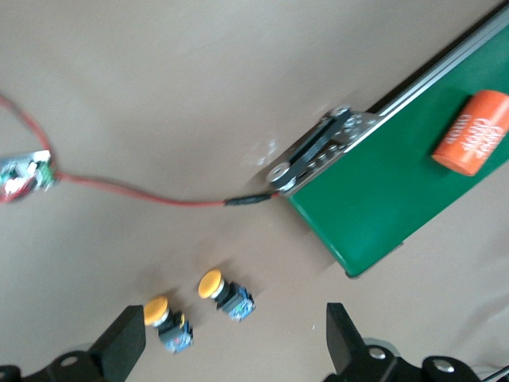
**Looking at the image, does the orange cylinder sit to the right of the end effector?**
Yes.

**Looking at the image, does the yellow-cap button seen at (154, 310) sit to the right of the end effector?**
No.

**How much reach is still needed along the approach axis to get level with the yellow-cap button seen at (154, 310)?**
229 mm.

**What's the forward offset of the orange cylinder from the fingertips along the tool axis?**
160 mm.

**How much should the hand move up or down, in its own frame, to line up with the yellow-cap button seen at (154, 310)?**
Down 111 mm.

